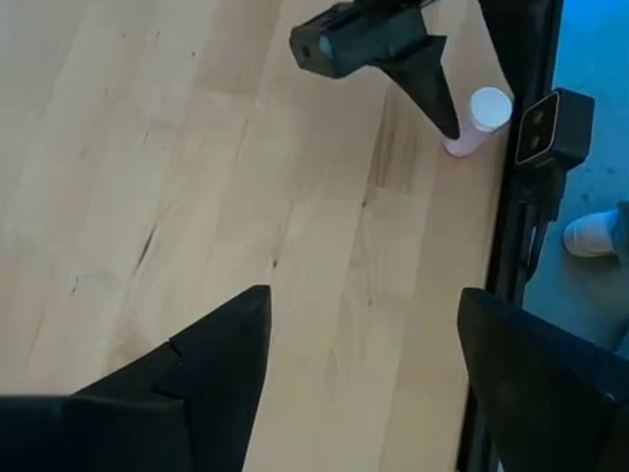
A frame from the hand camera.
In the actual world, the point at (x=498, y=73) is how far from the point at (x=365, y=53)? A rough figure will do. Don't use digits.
Nineteen centimetres.

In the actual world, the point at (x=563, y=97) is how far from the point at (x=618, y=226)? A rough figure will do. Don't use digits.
Ninety-nine centimetres.

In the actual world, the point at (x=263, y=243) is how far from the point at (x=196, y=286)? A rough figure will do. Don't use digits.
Five centimetres.

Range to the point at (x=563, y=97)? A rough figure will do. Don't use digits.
Twenty-nine centimetres.

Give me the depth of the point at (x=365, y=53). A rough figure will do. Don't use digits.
Twenty-one centimetres.

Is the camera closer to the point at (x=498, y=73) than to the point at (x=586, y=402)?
No.

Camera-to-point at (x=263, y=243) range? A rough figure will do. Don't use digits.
Thirty-two centimetres.

